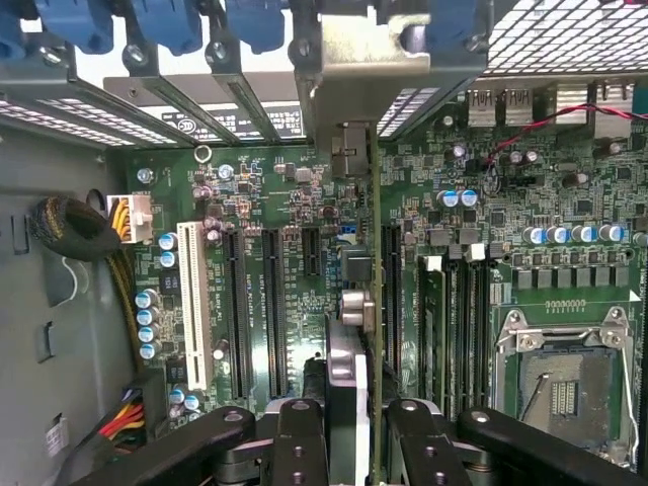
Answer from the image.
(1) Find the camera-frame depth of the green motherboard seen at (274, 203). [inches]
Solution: 8.2 in.
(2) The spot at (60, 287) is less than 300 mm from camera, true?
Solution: Yep.
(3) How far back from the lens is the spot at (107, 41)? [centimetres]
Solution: 9.1 cm.
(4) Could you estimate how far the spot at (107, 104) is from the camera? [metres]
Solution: 0.120 m.
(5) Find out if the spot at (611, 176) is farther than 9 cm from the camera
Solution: Yep.
